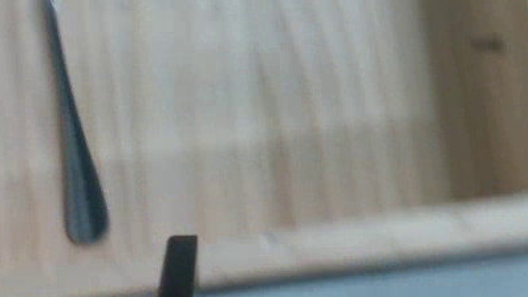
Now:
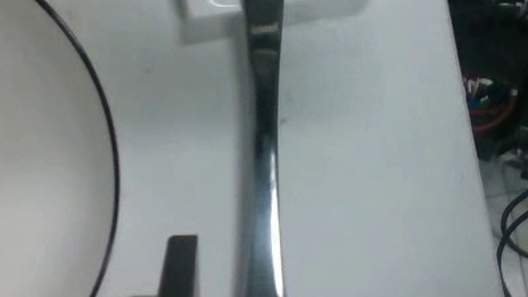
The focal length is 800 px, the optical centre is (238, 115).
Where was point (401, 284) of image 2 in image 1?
out of view
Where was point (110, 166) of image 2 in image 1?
out of view
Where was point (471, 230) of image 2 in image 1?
out of view
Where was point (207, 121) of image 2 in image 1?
out of view
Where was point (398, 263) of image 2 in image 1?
out of view
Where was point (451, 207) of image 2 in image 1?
out of view
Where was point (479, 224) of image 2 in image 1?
out of view
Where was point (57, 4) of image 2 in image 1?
out of view
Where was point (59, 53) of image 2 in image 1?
out of view
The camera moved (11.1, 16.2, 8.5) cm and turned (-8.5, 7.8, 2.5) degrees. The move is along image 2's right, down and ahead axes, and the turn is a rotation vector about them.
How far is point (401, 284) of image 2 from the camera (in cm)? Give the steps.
Same point in image 1: out of view, so can't triangulate
Depth by eye ≈ 30.1 cm
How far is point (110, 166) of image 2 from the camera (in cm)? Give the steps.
Same point in image 1: out of view, so can't triangulate
Depth by eye ≈ 29.5 cm
